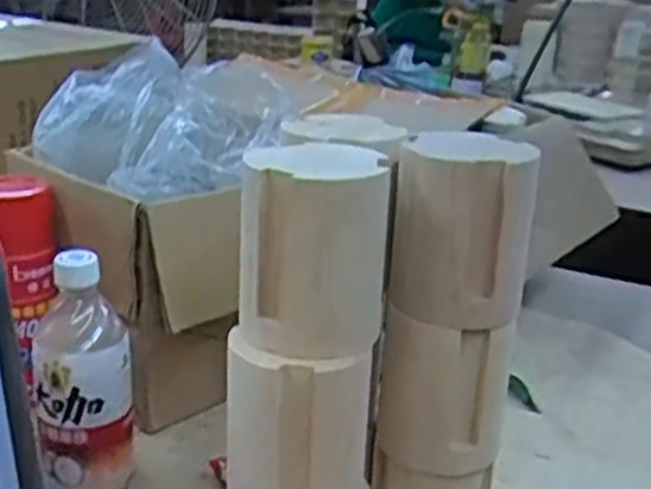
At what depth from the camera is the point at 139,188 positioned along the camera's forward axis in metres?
0.755

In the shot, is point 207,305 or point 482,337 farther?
point 207,305

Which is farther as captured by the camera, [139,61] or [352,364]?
[139,61]

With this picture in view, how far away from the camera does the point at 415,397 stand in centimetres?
53.5

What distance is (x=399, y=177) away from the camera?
500mm

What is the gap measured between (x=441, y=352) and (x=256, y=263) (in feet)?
0.429

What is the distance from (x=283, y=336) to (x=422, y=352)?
10.5cm

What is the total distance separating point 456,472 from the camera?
0.540 m

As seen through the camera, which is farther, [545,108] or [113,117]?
[545,108]

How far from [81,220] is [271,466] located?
334 mm

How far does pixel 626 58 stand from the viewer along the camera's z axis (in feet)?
8.713

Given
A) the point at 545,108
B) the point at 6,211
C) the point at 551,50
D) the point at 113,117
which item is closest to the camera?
the point at 6,211

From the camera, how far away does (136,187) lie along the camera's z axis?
29.80 inches

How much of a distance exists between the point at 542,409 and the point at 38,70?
2.330ft

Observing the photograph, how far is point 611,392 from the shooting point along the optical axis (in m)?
0.858

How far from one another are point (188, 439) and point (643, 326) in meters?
0.565

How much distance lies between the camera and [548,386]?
0.851 metres

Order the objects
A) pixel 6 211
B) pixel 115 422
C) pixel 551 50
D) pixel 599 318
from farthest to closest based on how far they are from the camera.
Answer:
1. pixel 551 50
2. pixel 599 318
3. pixel 6 211
4. pixel 115 422

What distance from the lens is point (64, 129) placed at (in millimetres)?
781

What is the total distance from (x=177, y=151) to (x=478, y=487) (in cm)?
39.3

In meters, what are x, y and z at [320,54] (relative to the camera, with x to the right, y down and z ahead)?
(-0.013, -0.469, 2.162)

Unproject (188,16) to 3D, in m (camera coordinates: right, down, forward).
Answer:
(-0.255, -0.425, 1.628)

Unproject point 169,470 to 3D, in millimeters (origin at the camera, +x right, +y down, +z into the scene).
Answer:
(-127, 183, 706)
